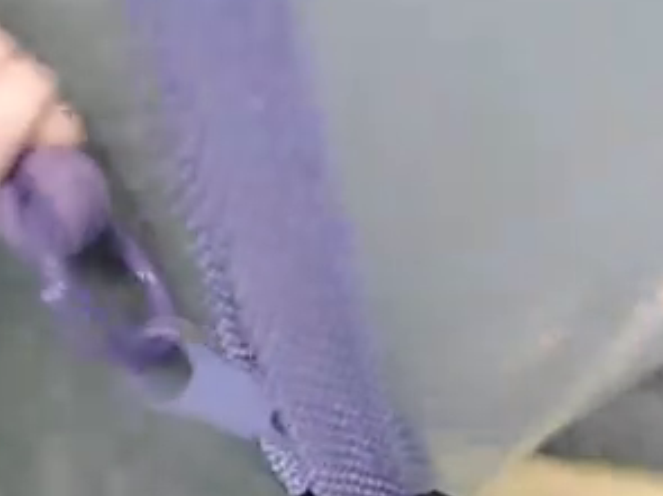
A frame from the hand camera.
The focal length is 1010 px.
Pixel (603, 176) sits 0.14 meters from the camera.
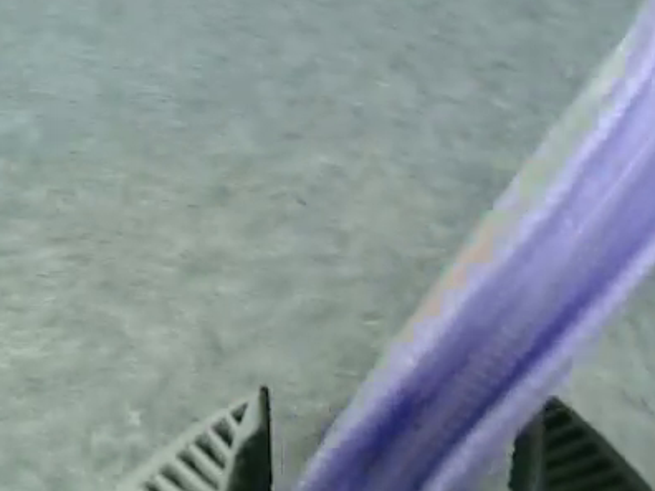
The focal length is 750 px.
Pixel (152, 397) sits 0.30 meters from the camera.
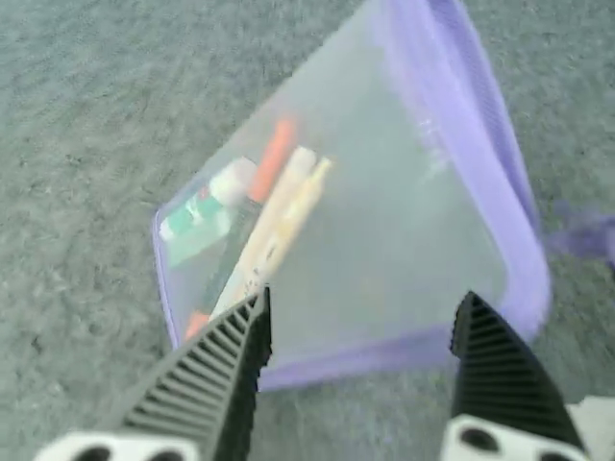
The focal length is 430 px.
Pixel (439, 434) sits 0.28 meters from the camera.
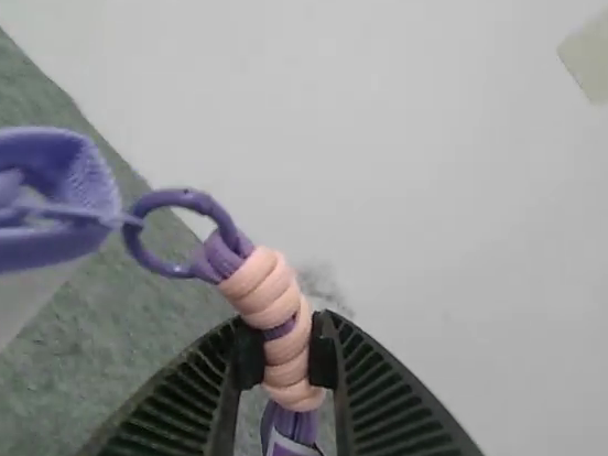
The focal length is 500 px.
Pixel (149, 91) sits 0.46 meters from the camera.
